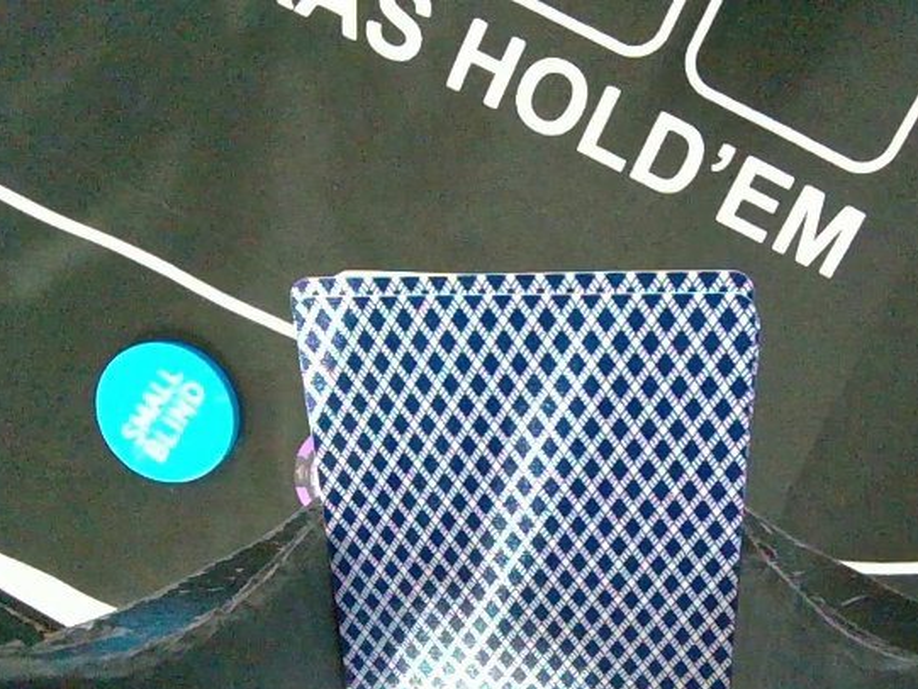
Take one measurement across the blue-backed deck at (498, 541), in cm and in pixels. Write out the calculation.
Physical size ≈ 6.2 cm
Edge pixels: (329, 542), (741, 540)
Size in the image = √((741 − 329)² + (542 − 540)²) = 412 px
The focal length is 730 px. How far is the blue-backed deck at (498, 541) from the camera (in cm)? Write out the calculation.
Depth = focal length × physical size ÷ size in the image = 730 × 6.2 ÷ 412 = 11.0 cm
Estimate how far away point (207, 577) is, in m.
0.095
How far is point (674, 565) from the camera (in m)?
0.108
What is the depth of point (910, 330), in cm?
23.4
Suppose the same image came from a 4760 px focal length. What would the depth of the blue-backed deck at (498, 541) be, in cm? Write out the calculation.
Depth = focal length × physical size ÷ size in the image = 4760 × 6.2 ÷ 412 = 71.6 cm
